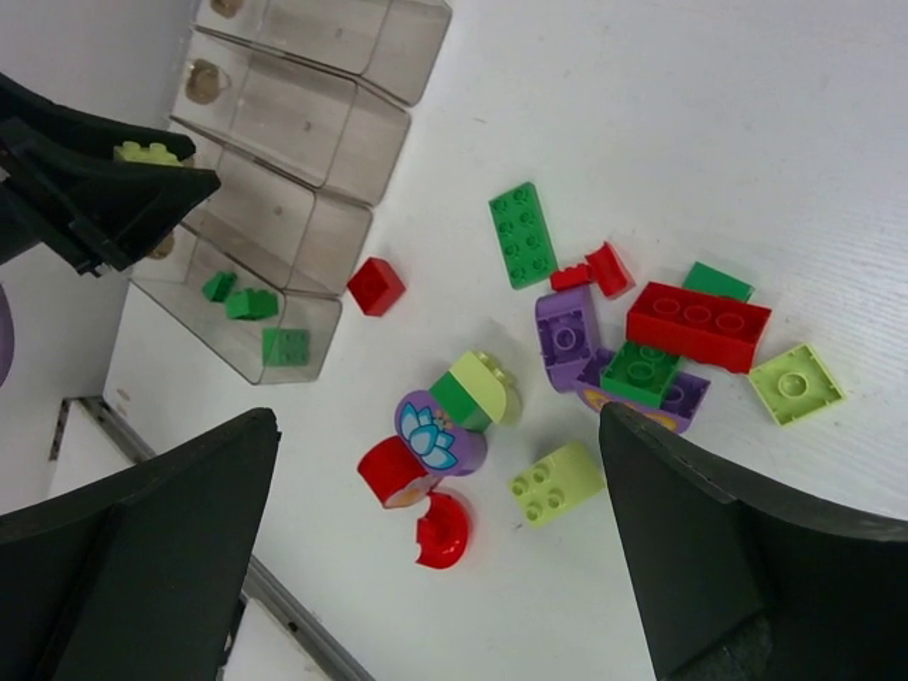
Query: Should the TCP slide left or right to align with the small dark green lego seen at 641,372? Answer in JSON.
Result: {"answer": "right"}
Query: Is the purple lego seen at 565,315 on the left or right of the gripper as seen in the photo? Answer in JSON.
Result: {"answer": "right"}
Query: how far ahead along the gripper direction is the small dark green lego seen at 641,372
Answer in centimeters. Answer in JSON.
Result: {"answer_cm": 9.3}
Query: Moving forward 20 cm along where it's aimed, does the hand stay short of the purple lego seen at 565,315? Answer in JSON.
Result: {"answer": false}
